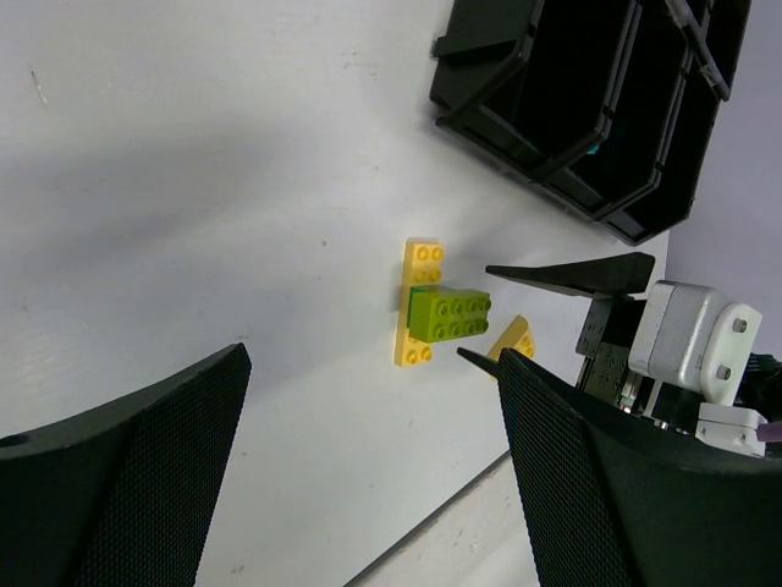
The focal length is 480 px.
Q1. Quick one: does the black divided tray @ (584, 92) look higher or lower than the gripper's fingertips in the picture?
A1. Higher

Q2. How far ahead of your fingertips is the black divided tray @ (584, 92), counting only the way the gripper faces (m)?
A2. Roughly 0.280 meters

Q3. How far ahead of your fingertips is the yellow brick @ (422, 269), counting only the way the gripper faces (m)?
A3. Roughly 0.164 meters

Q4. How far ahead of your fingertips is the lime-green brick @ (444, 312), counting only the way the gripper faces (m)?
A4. Roughly 0.124 meters

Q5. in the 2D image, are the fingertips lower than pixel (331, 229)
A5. Yes

